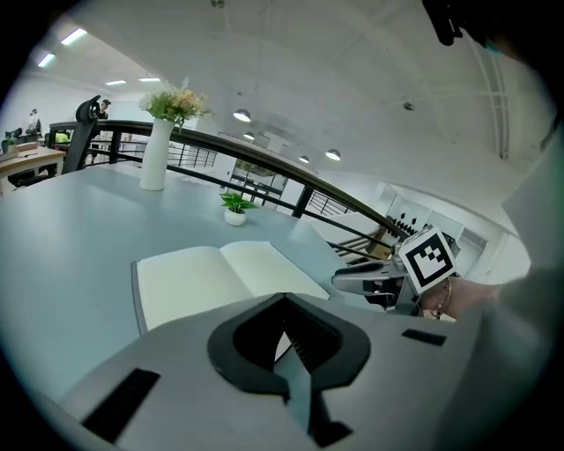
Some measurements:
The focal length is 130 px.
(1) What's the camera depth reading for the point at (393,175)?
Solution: 300.4 cm
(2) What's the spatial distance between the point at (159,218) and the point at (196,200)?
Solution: 19.5 cm
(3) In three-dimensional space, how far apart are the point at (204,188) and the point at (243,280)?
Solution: 55.0 cm
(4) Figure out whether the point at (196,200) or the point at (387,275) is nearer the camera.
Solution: the point at (387,275)
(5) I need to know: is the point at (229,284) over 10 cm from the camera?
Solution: yes
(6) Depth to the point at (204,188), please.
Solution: 57.8 cm
